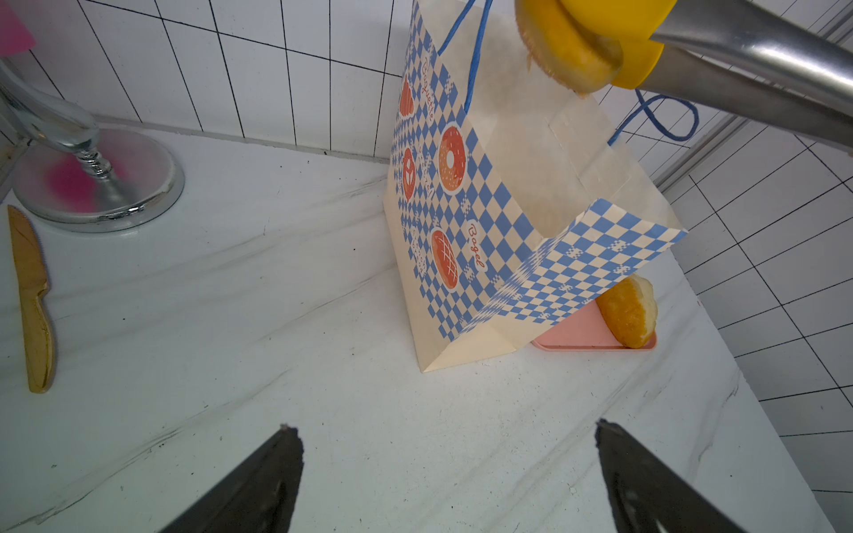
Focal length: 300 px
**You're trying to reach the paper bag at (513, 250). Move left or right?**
right

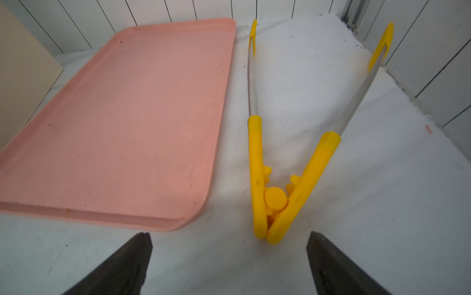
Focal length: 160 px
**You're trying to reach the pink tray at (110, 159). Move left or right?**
left

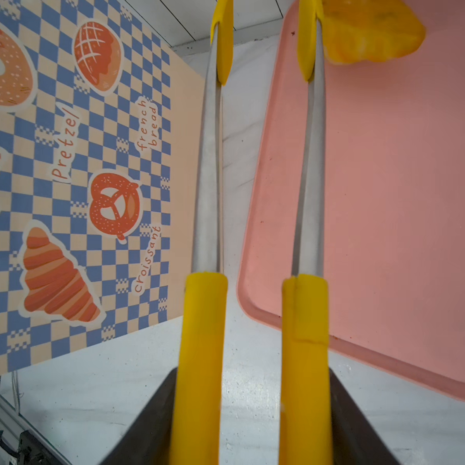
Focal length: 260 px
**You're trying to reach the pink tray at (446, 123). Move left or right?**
right

